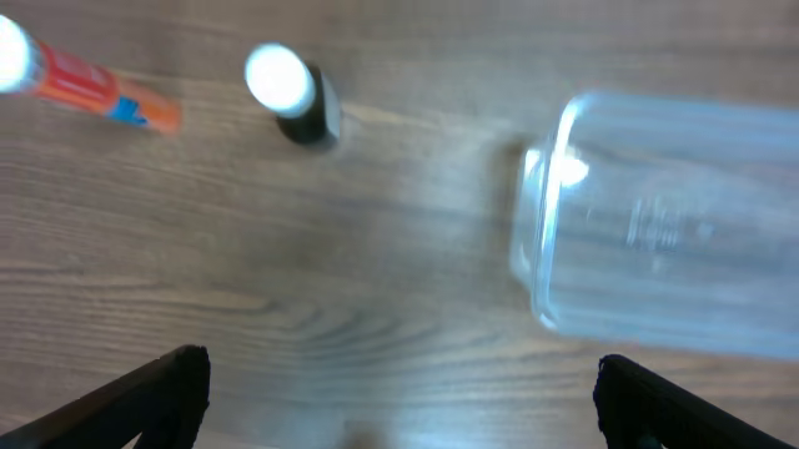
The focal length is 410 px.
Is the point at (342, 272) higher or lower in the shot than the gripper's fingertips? higher
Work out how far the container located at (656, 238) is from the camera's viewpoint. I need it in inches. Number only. 12.4
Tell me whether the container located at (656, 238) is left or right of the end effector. right
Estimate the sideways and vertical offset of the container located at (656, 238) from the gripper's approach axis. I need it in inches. right 7.9 and down 3.0
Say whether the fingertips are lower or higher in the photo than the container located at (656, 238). lower
